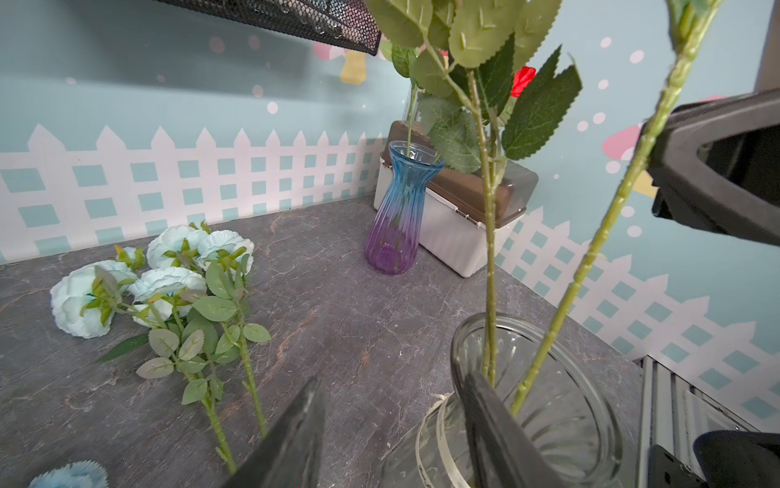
- If the end effector travels 3 cm straight along where it's pointed, does it stop short of the small blue carnation?
1. No
2. Yes
- 2. Yes
- To center the gripper on the small blue carnation, go left or right?
1. right
2. left
- 2. left
